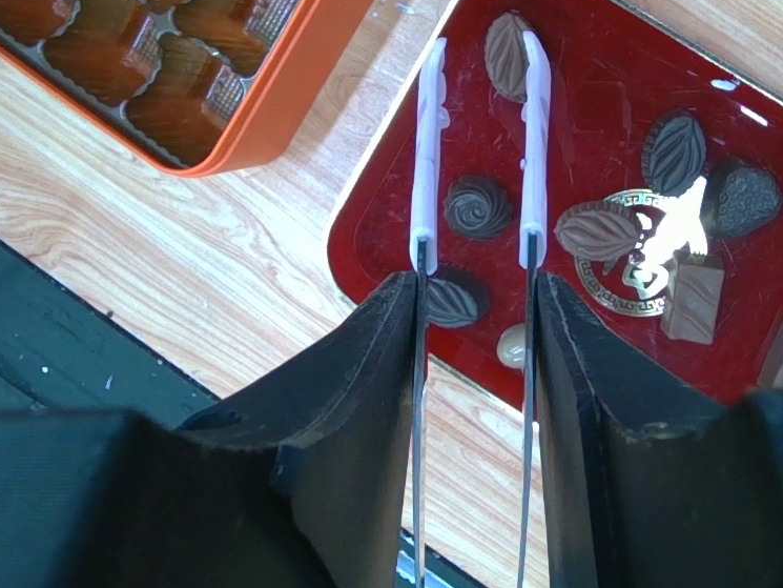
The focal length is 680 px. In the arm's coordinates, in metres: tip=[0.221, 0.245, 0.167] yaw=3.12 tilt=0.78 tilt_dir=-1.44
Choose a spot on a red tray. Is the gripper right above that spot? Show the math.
Red tray: pixel (598, 85)
Going straight down, the gripper lands at: (526, 210)
Gap right in the picture ≈ 0.030 m
Gap up in the picture ≈ 0.053 m
Picture right, in the arm's axes = (cos(yaw), sin(yaw)) = (cos(3.12), sin(3.12)) = (-1.000, 0.022)
Picture up, in the arm's axes = (-sin(yaw), cos(yaw)) = (-0.022, -1.000)
Move = gap right · picture right + gap up · picture up = 0.030 · (-1.000, 0.022) + 0.053 · (-0.022, -1.000) = (-0.031, -0.052) m
New position = tip + move = (0.221, 0.245) + (-0.031, -0.052) = (0.190, 0.193) m
Length of the move = √((-0.031)² + (-0.052)²) = 0.061 m
Lined up (within 0.02 m)? 0.061 ≥ 0.02, so no
